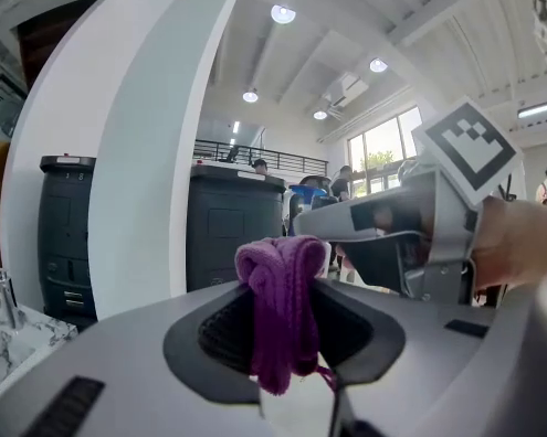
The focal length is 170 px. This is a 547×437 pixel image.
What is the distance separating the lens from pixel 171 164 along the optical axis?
0.339 meters

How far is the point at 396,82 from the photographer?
301.2cm

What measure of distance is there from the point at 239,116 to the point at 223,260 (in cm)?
621.6

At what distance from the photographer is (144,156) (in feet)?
1.026

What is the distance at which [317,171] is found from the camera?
6846 mm

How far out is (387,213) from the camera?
10.3 cm

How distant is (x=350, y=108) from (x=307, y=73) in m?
1.959

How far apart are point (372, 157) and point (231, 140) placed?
16.832 feet

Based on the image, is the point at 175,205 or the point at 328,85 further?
the point at 328,85

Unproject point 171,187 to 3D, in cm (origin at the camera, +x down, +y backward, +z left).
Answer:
(-6.7, -34.3, 23.3)

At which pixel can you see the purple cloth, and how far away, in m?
(280, 304), 0.091 m

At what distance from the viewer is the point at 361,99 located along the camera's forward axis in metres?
4.292

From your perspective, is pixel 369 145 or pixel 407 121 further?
pixel 369 145

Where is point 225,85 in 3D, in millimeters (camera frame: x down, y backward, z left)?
(-4882, -4921, 1805)

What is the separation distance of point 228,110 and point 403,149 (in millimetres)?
6036

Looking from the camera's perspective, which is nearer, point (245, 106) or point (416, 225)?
point (416, 225)

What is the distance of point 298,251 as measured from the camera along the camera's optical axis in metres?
0.097

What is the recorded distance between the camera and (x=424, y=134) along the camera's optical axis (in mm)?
80
